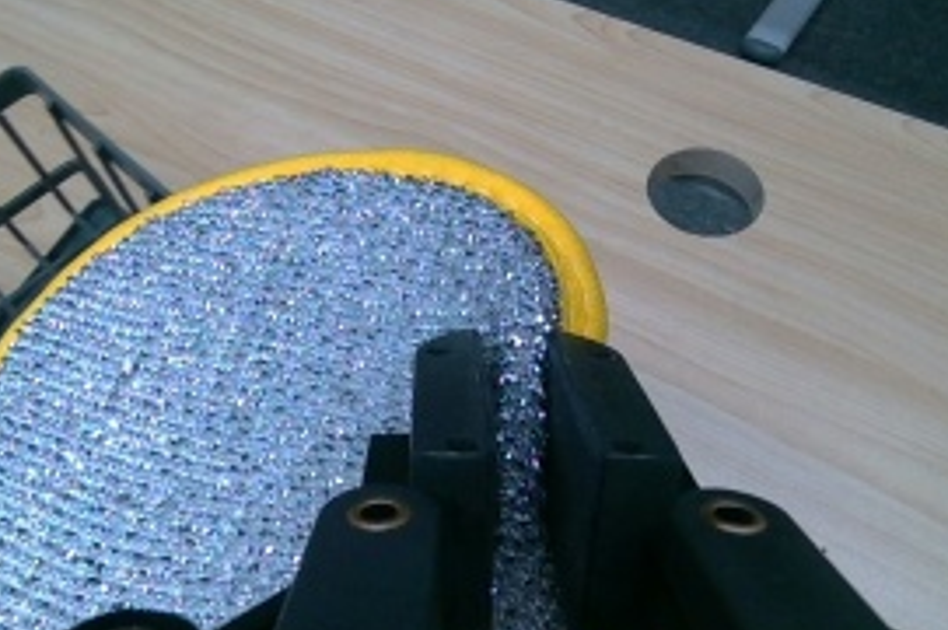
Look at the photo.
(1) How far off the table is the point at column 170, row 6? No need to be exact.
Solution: Its height is 0 centimetres.
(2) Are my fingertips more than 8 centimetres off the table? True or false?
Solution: True
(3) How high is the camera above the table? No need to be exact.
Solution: The camera is at 26 centimetres.
